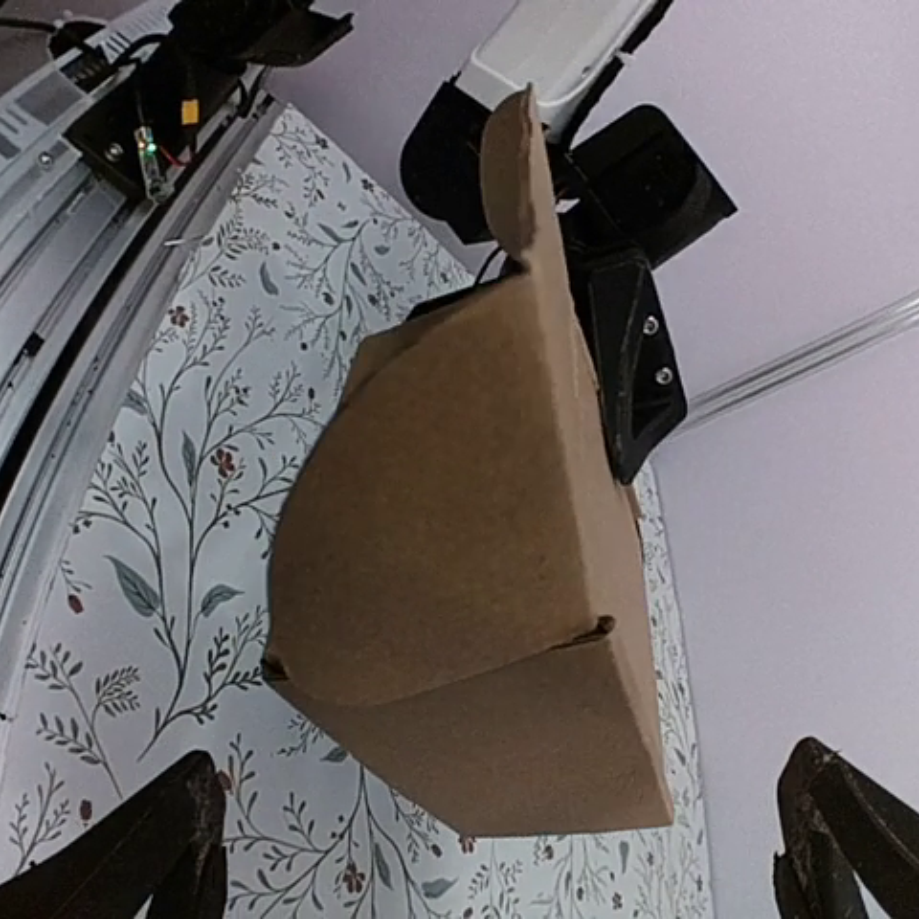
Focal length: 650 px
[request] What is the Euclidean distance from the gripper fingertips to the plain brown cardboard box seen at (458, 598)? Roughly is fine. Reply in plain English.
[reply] Measured from the fingertips, the plain brown cardboard box seen at (458, 598) is 3 centimeters away.
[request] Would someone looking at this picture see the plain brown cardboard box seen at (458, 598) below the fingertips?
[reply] No.
